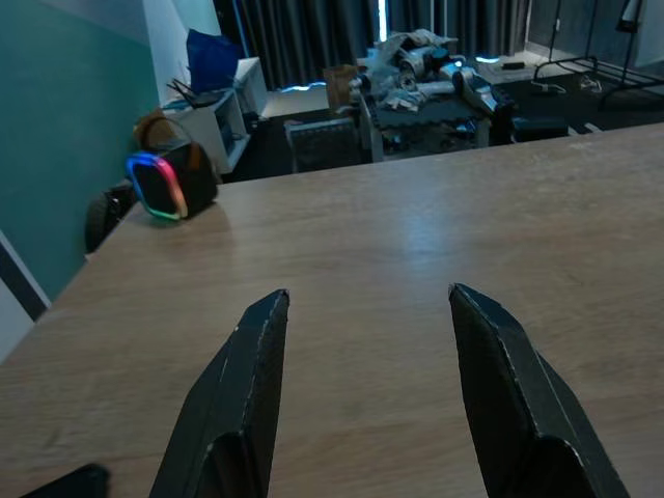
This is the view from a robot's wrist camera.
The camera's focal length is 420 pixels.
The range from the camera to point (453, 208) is 42.3 cm.
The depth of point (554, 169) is 46.3 cm.
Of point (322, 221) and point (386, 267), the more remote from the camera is point (322, 221).
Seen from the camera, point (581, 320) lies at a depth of 27.6 cm.
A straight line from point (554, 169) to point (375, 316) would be 29.4 cm long.
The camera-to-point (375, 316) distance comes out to 30.4 cm.
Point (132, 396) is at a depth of 27.3 cm.
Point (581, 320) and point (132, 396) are 29.3 cm apart.
